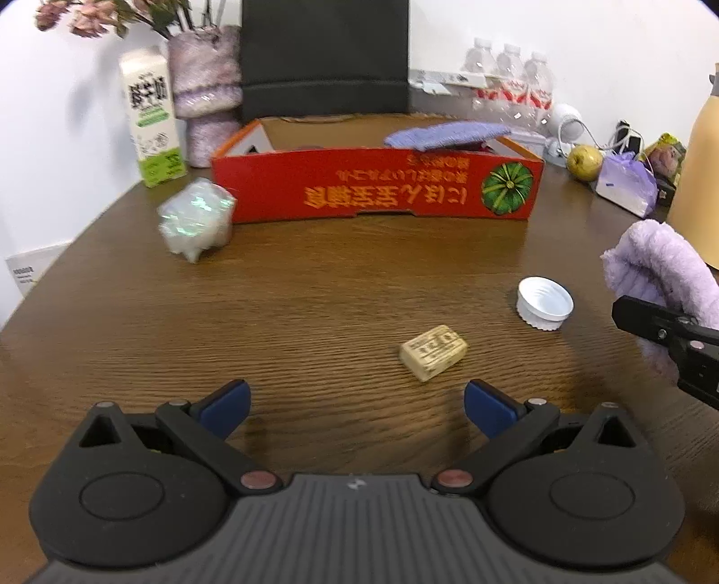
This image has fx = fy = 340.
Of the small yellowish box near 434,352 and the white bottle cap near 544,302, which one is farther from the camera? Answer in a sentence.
Of the white bottle cap near 544,302 and the small yellowish box near 434,352, the camera is farther from the white bottle cap.
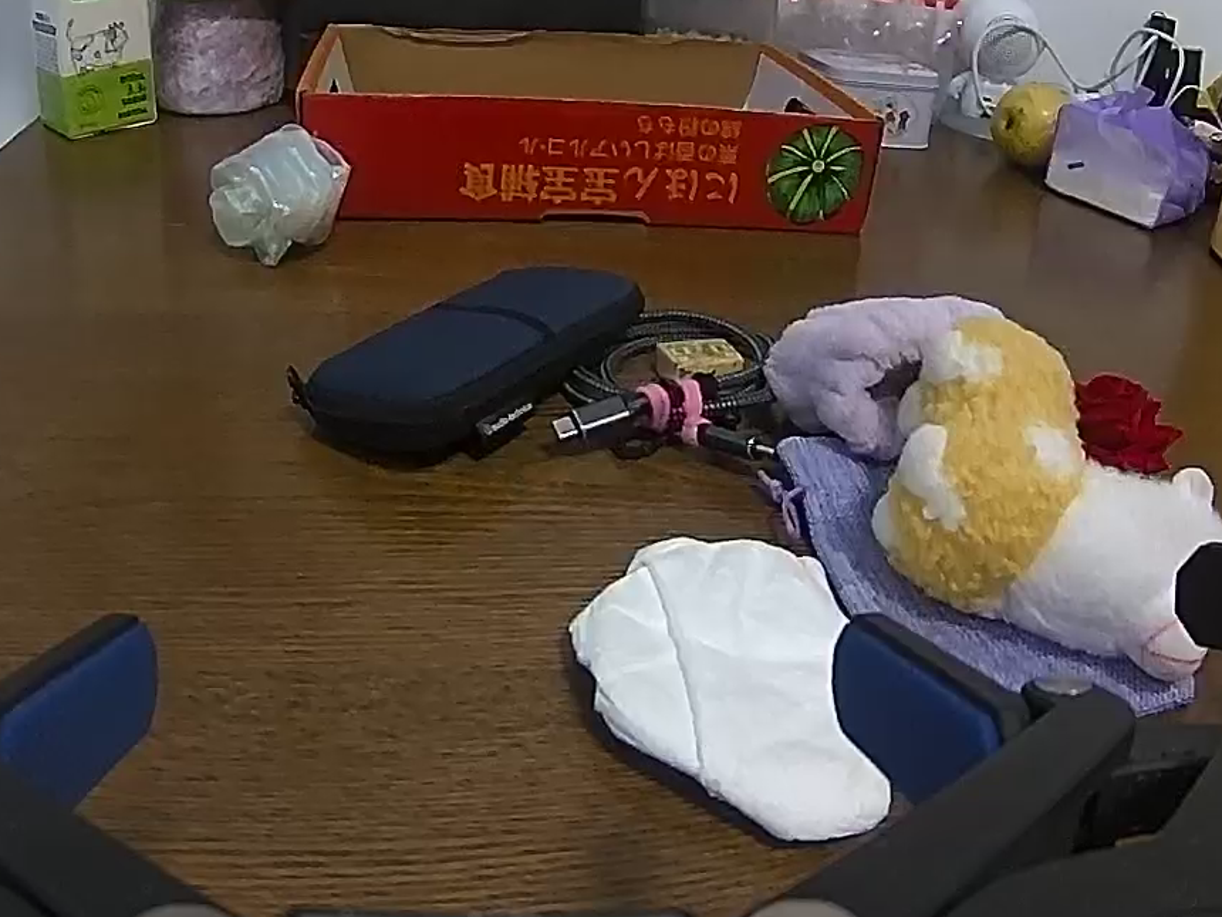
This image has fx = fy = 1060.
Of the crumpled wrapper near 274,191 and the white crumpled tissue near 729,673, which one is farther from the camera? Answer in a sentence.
Of the white crumpled tissue near 729,673 and the crumpled wrapper near 274,191, the camera is farther from the crumpled wrapper.
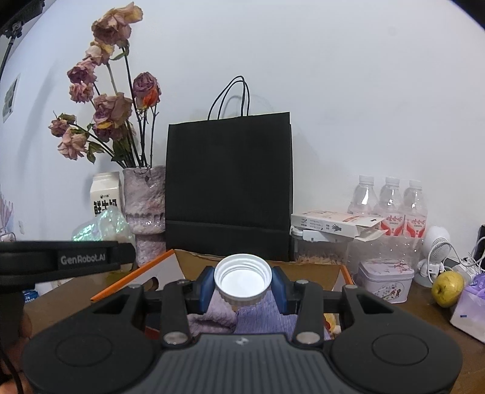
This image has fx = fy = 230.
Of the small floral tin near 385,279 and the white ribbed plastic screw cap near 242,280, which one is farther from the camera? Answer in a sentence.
Of the white ribbed plastic screw cap near 242,280 and the small floral tin near 385,279, the camera is farther from the small floral tin.
